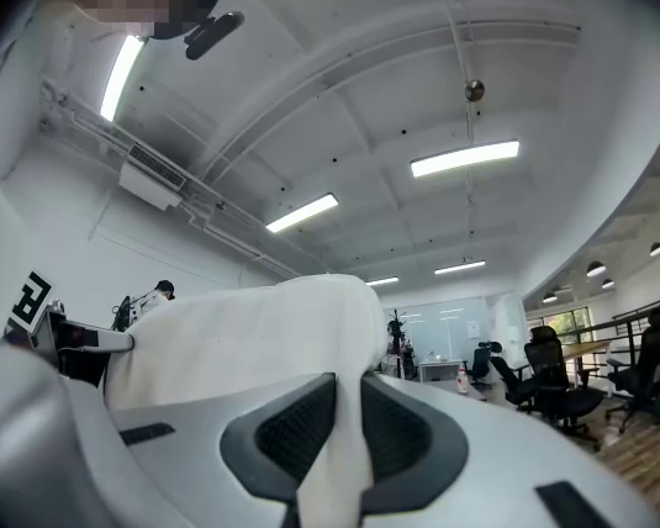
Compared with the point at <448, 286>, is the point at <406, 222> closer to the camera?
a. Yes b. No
a
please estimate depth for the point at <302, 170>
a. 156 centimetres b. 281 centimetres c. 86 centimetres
b
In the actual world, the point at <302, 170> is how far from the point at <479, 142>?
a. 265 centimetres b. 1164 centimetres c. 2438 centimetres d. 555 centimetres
a
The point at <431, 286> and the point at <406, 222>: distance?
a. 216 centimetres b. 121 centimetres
a
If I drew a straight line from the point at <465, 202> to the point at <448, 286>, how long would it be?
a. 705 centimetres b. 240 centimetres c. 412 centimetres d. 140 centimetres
b
